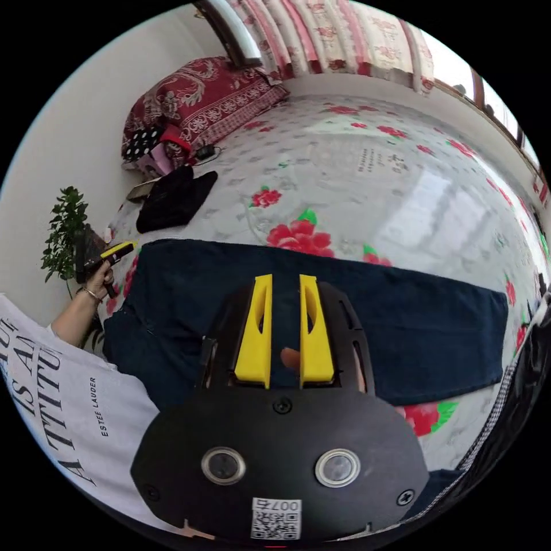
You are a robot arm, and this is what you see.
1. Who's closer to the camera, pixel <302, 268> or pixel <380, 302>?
Pixel <380, 302>.
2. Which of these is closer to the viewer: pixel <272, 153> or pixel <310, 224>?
Pixel <310, 224>.
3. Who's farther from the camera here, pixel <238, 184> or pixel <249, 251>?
Pixel <238, 184>.
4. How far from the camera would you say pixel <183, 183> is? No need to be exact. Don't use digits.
Fifty-five centimetres.
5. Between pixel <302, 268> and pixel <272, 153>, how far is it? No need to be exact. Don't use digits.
Sixty-one centimetres.
